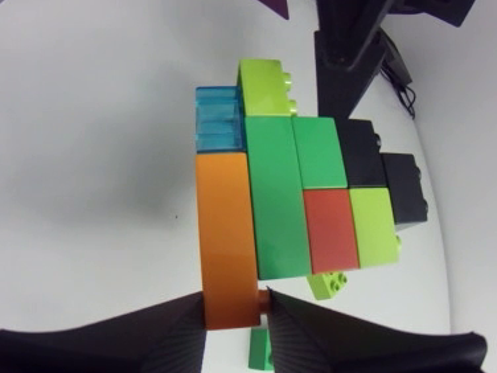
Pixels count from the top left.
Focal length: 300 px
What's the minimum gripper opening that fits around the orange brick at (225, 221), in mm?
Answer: 19 mm
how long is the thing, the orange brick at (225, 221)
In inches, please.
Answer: 2.4 in
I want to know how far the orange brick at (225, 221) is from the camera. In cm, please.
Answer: 10.4 cm
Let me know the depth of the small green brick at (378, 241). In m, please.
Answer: 0.107 m
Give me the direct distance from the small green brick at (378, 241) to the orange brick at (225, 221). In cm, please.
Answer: 5.9 cm
